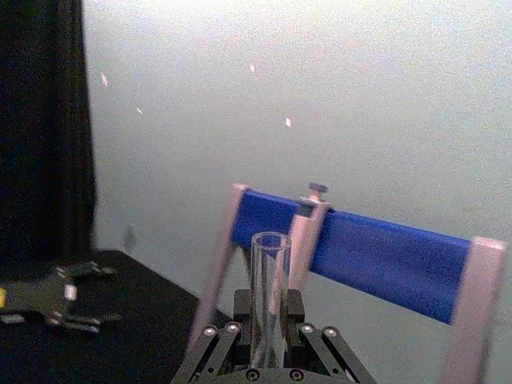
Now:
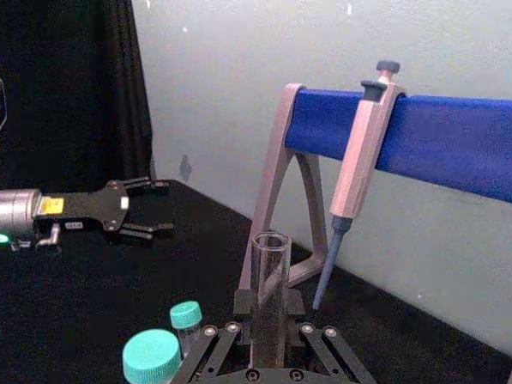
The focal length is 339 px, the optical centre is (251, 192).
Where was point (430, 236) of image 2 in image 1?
[359, 321]
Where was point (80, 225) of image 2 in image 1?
[21, 319]
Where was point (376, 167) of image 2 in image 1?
[311, 269]
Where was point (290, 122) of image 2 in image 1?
[237, 219]
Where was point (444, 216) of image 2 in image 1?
[370, 304]
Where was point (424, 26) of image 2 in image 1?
[347, 144]
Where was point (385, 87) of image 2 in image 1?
[316, 205]
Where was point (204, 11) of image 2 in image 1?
[159, 99]
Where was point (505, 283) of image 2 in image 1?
[421, 366]
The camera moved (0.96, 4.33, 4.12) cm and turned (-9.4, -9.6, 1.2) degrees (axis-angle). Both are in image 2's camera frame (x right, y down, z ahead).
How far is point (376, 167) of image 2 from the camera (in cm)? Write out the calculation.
Same point in image 1: (311, 269)
Lens distortion: small
Corrected for the turn = (311, 269) rotated by (9.4, 9.6, -1.2) degrees = (371, 212)
Shift in y = 212 − 167 = 45 px
Pixels from centre = 212 − 192 = 20 px
Depth = (focal length × move down − pixels from centre × move ahead) / shift = (339 × 4.33 − 20 × 4.12) / 45 = (1467.87 − 82.4) / 45 = 1385.47 / 45 = 30.8 cm
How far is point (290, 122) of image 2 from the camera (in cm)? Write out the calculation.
Same point in image 1: (237, 219)
Lens distortion: small
Corrected for the turn = (237, 219) rotated by (9.4, 9.6, -1.2) degrees = (294, 163)
Shift in y = 163 − 122 = 41 px
Pixels from centre = 163 − 192 = -29 px
Depth = (focal length × move down − pixels from centre × move ahead) / shift = (339 × 4.33 − (-29) × 4.12) / 41 = (1467.87 − (-119.48)) / 41 = 1587.35 / 41 = 38.7 cm
